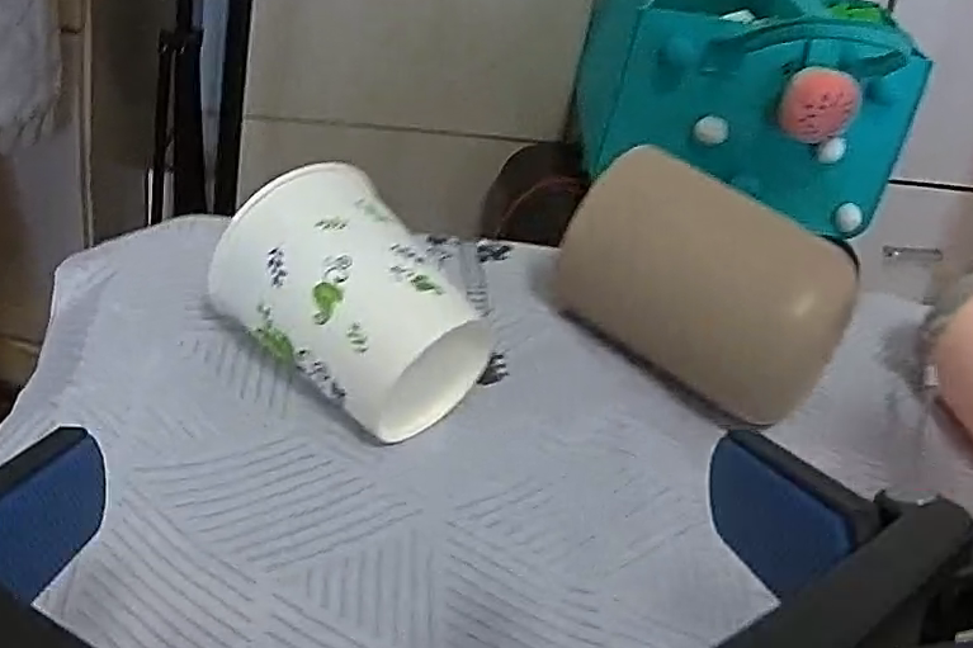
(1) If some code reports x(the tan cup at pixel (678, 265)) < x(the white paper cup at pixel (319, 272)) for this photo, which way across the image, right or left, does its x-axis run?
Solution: Left.
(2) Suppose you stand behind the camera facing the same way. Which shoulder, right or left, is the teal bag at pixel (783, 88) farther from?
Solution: Left.
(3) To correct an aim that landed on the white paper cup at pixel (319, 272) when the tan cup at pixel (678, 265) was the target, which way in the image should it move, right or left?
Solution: Right.
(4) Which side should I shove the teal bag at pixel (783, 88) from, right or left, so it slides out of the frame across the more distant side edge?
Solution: Right.
